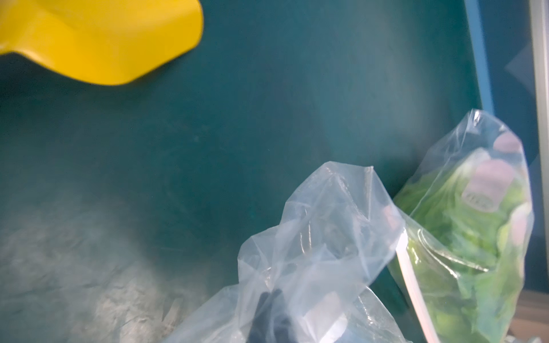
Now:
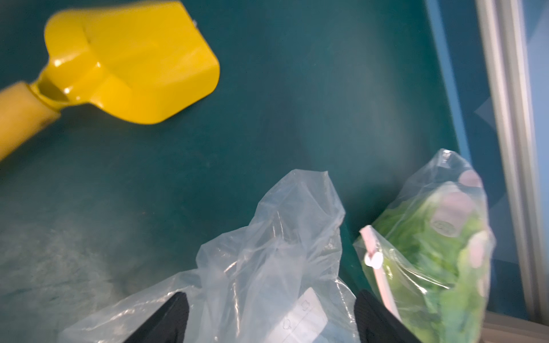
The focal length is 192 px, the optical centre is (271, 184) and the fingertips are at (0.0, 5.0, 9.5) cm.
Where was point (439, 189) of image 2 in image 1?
[469, 158]
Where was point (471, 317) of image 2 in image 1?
[507, 300]
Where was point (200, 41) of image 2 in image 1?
out of view
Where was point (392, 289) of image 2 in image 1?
[417, 273]
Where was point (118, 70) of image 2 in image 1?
[52, 5]
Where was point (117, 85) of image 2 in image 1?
[54, 25]
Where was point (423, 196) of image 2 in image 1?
[451, 167]
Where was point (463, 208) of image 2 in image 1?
[502, 178]
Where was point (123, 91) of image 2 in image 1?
[64, 33]
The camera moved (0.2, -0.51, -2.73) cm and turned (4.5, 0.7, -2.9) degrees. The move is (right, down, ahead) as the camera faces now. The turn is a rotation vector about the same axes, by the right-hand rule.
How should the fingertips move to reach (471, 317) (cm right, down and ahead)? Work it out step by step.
Match in image 1: (507, 300)
Lens distortion: small
With the camera's turn undone = (507, 300) rotated by (-4.5, -0.7, 2.9) degrees = (507, 332)
Disparity in x = 507 - 471 = 36 px
Pixels from centre = 507 - 271 = 236 px
Depth = (focal length × move right - pixels from centre × move ahead) / disparity = (192 × 0.2 - 236 × (-2.73)) / 36 = (38.4 - (-644.28)) / 36 = 682.68 / 36 = 19.0 cm
Right of the camera ≈ 20.0 cm
Down from the camera ≈ 12.3 cm
Offset = (right, down, depth) - fingertips = (20.0, 12.3, 19.0) - (0.0, 5.0, 9.5) = (20.0, 7.3, 9.5) cm
Would closing now pinch that exact spot? no
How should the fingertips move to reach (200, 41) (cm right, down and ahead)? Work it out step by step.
Match in image 1: out of view, so can't triangulate
Depth ≈ 14.0 cm
Right of the camera ≈ -5.1 cm
Down from the camera ≈ -9.8 cm
Offset = (right, down, depth) - fingertips = (-5.1, -9.8, 14.0) - (0.0, 5.0, 9.5) = (-5.1, -14.8, 4.5) cm
Would closing now pinch that exact spot? no
